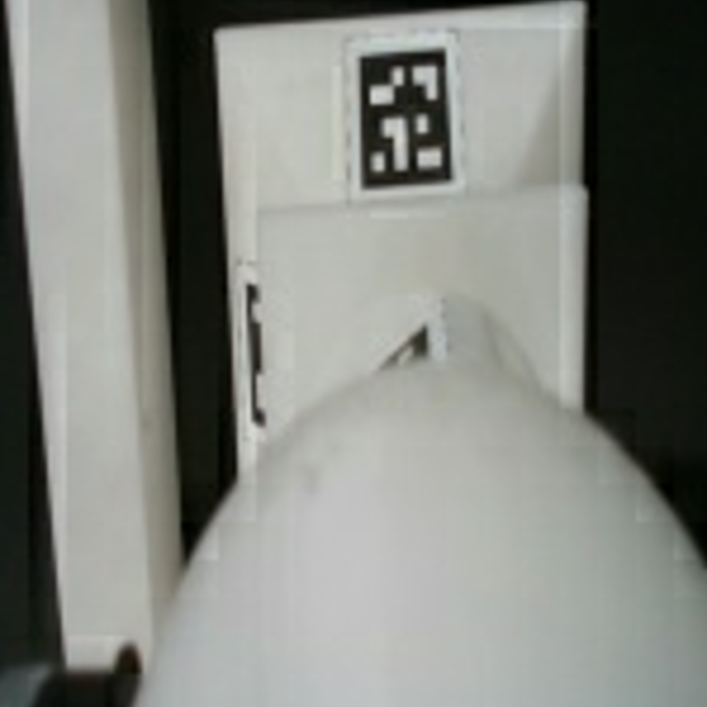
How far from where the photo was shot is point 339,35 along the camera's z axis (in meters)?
0.170

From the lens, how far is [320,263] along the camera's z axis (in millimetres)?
125

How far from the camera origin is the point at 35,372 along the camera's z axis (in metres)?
0.195

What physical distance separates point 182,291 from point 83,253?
3.5 centimetres

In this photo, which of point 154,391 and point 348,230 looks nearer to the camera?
point 348,230

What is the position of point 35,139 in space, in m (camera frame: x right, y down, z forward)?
(-0.065, -0.025, 0.155)

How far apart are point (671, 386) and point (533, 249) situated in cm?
8.8

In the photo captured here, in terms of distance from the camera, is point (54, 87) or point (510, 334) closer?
point (510, 334)

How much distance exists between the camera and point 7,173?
18.7 centimetres

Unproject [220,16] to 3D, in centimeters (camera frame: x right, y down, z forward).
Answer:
(-3.2, -4.6, 18.1)

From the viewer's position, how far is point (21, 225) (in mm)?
189

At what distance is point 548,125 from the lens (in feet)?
0.547

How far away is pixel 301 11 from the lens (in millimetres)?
180

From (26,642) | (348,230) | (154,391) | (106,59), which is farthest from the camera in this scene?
(26,642)

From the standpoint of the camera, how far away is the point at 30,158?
15.6cm

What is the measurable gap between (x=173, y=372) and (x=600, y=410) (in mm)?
111

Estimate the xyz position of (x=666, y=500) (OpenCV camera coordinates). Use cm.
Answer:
(8.4, 2.2, 19.8)

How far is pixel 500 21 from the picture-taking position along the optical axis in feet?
0.554

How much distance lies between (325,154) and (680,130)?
9.0 cm

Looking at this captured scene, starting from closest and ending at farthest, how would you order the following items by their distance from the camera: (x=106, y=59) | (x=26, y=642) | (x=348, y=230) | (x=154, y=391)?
1. (x=348, y=230)
2. (x=106, y=59)
3. (x=154, y=391)
4. (x=26, y=642)

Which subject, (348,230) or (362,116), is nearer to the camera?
(348,230)

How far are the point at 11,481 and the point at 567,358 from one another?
146 mm

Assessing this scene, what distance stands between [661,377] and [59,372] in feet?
0.480
